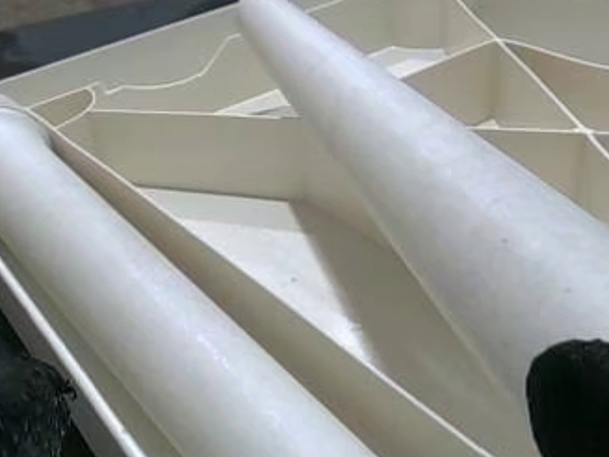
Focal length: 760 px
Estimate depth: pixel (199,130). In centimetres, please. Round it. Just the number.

30

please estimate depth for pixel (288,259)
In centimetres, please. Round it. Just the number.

26

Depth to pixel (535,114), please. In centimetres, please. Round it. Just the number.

29

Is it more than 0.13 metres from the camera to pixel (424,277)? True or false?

true

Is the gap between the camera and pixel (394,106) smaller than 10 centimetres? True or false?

false

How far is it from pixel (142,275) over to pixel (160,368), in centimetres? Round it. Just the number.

3

